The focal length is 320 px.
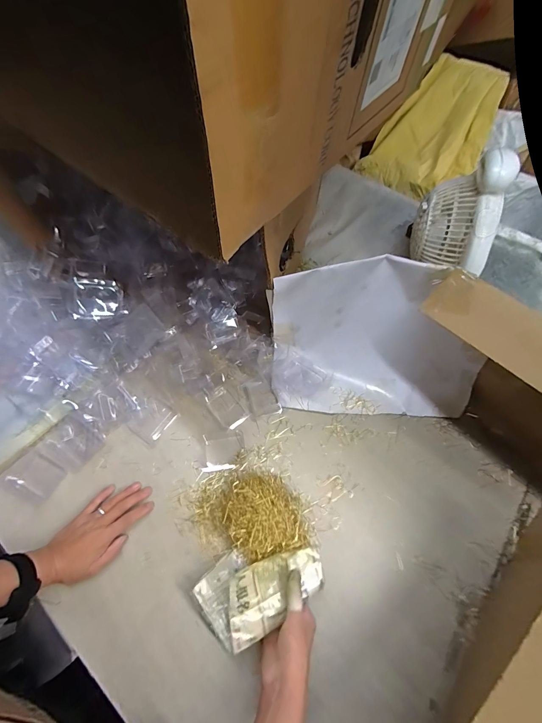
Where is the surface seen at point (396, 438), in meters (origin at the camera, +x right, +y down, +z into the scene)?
(0.240, 0.148, 0.603)

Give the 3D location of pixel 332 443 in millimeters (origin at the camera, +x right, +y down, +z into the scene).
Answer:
(115, 155, 596)

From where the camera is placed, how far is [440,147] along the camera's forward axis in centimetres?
104.6

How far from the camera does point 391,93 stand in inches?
16.98

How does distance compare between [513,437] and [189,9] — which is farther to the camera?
[513,437]

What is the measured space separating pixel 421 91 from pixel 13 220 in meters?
1.313

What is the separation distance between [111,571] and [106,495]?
0.112m

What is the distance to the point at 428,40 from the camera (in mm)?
426

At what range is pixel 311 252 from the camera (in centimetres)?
85.1

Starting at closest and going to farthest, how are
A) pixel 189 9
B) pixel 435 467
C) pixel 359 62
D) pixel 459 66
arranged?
pixel 189 9 < pixel 359 62 < pixel 435 467 < pixel 459 66

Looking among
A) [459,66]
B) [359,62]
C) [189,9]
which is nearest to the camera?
[189,9]

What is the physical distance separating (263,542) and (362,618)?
19.5 cm

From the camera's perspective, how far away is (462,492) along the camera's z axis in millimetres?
560

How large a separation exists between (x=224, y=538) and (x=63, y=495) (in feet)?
0.918

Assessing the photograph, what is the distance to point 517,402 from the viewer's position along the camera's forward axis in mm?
585

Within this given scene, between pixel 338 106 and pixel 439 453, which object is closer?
pixel 338 106

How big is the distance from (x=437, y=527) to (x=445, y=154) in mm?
1112

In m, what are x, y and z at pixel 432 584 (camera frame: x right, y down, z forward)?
(0.256, 0.353, 0.502)

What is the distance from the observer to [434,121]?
1.078 metres

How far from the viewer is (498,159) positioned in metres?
0.559

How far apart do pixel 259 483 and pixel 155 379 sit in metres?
0.285

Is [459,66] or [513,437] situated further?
[459,66]

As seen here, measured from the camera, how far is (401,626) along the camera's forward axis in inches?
18.52
